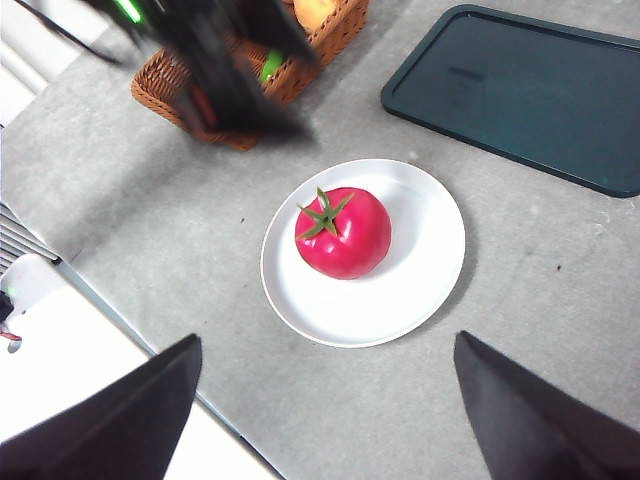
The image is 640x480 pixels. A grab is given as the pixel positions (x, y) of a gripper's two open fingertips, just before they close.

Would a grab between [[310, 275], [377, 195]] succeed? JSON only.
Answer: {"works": true}

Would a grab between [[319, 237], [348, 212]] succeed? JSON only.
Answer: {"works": false, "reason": "too_narrow"}

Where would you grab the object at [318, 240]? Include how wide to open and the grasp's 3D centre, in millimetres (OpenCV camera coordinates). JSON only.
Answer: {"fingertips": [[298, 262], [390, 207]], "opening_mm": 90, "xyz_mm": [14, -3, 377]}

